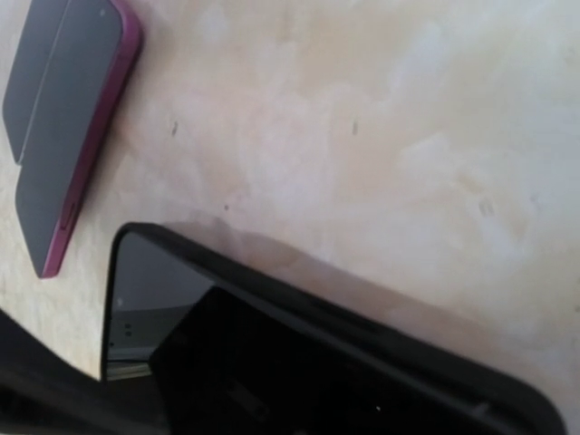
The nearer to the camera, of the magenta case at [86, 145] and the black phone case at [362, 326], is the black phone case.
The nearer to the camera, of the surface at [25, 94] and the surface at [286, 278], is the surface at [286, 278].
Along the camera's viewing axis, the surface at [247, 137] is 13.2 centimeters out.
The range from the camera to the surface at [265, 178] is 12.7 centimeters.
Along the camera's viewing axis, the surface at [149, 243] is 14.5 centimeters out.
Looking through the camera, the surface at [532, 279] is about 8.2 centimeters away.
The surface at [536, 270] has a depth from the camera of 8.1 centimeters.
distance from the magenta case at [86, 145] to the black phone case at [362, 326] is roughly 14.4 centimeters
